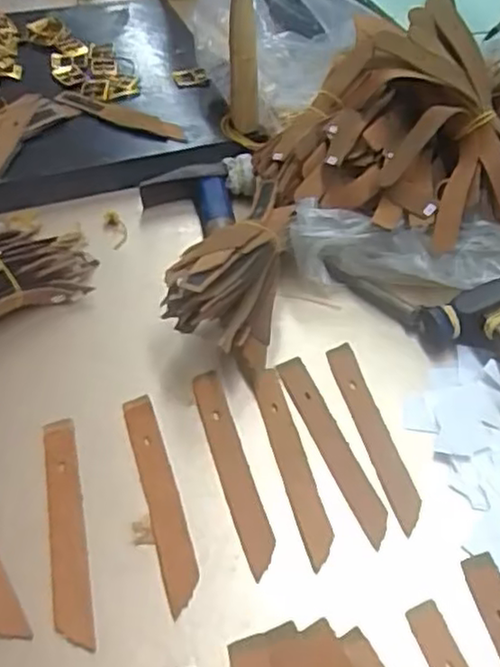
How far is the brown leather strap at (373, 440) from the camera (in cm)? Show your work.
Edge pixels: (337, 347), (415, 526)
True size ≈ 11.4 cm
Size in pixels = √((415 - 337)² + (526 - 347)²) = 195 px
Focal length ≈ 680 px
Depth = focal length · true size / size in pixels = 680 · 11.4 / 195 = 39.8 cm
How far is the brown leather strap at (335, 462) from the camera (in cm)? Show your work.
Edge pixels: (286, 362), (384, 537)
True size ≈ 11.4 cm
Size in pixels = √((384 - 286)² + (537 - 362)²) = 201 px
Depth = focal length · true size / size in pixels = 680 · 11.4 / 201 = 38.6 cm
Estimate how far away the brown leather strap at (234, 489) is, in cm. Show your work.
Edge pixels: (200, 375), (267, 569)
True size ≈ 11.2 cm
Size in pixels = √((267 - 200)² + (569 - 375)²) = 205 px
Depth = focal length · true size / size in pixels = 680 · 11.2 / 205 = 37.2 cm
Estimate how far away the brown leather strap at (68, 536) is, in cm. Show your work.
Edge pixels: (58, 421), (76, 646)
True size ≈ 11.3 cm
Size in pixels = √((76 - 58)² + (646 - 421)²) = 226 px
Depth = focal length · true size / size in pixels = 680 · 11.3 / 226 = 34.0 cm
